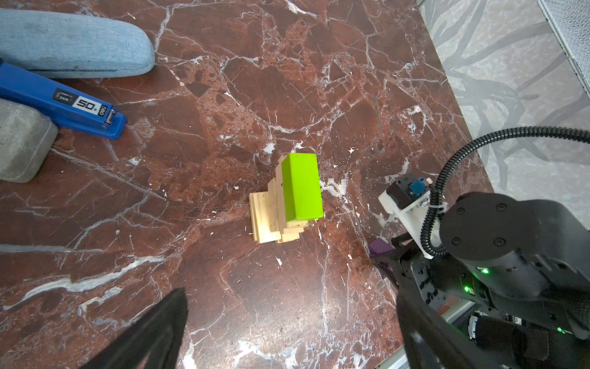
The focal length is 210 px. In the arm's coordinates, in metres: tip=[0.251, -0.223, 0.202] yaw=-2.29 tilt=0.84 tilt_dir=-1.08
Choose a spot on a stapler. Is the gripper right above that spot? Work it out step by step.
Stapler: pixel (64, 102)
Going straight down, the gripper lands at: (236, 272)
Gap right in the picture ≈ -0.186 m
Gap up in the picture ≈ 0.159 m
Picture right, in the arm's axes = (cos(yaw), sin(yaw)) = (cos(-2.29), sin(-2.29)) = (-0.659, -0.752)
Picture up, in the arm's axes = (-sin(yaw), cos(yaw)) = (0.752, -0.659)
Move = gap right * picture right + gap up * picture up = -0.186 * (-0.659, -0.752) + 0.159 * (0.752, -0.659) = (0.242, 0.035) m
Goal = tip + move = (0.251, -0.223) + (0.242, 0.035) = (0.493, -0.188) m
Length of the move = sqrt(0.242^2 + 0.035^2) = 0.245 m
Lined up (within 0.02 m)? 0.245 >= 0.02, so no
